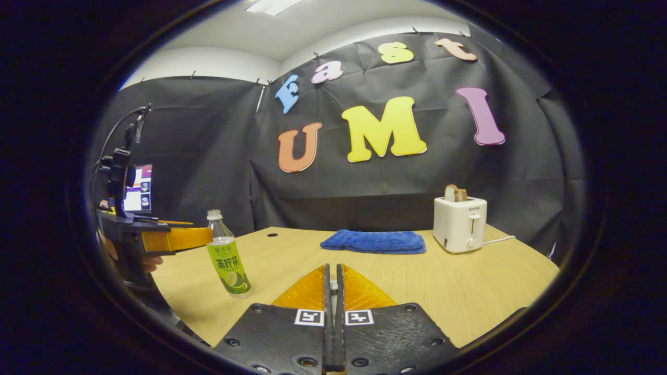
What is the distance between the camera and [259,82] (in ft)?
3.961

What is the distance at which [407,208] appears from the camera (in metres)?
0.634

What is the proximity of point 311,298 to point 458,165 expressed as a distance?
26.43 inches

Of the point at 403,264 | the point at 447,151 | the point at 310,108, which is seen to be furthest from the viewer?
the point at 310,108

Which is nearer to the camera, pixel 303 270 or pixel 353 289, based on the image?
pixel 353 289

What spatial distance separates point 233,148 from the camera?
1.052 m

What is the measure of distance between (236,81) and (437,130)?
166.5 cm

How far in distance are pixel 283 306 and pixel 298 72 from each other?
5.030 feet

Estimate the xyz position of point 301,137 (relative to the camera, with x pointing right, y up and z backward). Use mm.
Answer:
(-194, 350, -921)

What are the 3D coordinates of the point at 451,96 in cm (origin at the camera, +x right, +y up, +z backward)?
(50.6, 46.8, -48.6)

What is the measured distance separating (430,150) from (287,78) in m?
1.291

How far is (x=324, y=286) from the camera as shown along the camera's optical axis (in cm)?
10.0

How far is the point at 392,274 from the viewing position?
0.341 metres

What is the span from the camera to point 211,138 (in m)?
0.928

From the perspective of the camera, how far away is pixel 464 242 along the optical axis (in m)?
0.335

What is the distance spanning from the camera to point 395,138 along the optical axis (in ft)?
2.128

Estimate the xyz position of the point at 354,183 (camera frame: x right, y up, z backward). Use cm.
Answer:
(8.5, 3.8, -74.5)

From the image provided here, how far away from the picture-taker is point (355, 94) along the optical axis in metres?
0.755

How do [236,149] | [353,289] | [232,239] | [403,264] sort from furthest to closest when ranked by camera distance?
[236,149], [403,264], [232,239], [353,289]

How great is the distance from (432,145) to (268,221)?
3.441 feet

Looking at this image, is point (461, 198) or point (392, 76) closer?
point (461, 198)

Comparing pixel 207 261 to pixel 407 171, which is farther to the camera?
pixel 407 171

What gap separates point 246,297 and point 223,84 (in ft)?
5.604
